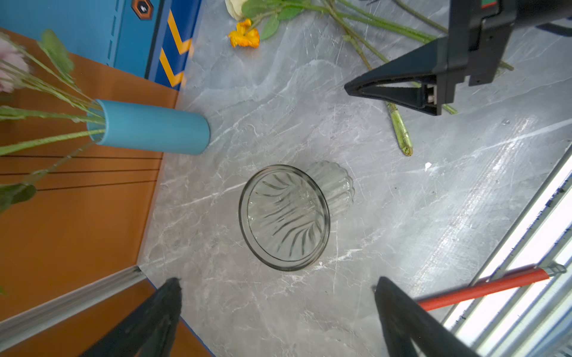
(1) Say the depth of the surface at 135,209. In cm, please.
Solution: Approximately 63.3 centimeters
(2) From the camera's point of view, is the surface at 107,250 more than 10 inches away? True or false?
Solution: True
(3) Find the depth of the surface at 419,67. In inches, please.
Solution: Approximately 5.2 inches
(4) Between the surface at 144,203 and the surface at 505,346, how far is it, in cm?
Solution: Approximately 85.1 centimeters
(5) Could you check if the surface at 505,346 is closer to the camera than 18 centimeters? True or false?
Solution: False
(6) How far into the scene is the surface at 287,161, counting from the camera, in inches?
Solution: Approximately 16.6 inches
